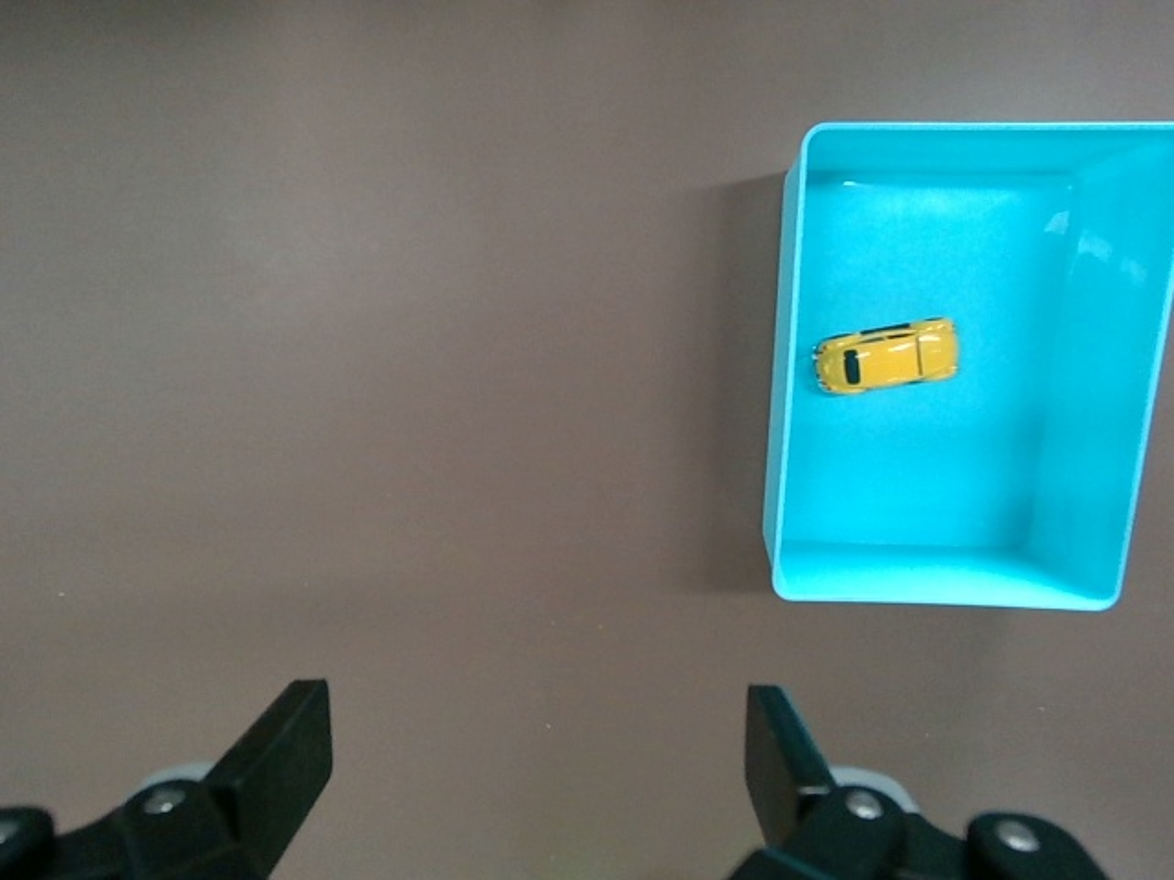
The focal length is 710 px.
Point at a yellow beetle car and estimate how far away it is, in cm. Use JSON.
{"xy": [903, 352], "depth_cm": 53.1}
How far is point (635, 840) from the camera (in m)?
0.672
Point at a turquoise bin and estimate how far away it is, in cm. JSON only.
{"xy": [980, 486], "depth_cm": 57.9}
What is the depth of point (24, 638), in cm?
66.9
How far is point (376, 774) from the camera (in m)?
0.675
